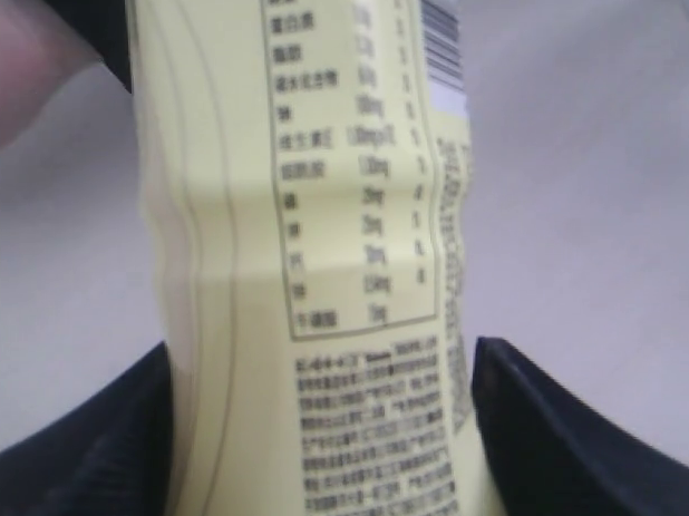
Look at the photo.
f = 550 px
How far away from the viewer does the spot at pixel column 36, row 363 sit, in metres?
about 0.295 m
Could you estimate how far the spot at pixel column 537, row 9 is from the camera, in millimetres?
about 331 mm
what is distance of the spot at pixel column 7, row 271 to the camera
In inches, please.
about 11.9 in
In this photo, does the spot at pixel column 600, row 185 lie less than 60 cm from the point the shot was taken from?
yep
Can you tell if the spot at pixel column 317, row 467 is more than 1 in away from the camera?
yep
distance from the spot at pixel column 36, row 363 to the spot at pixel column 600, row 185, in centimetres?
about 32.5 cm
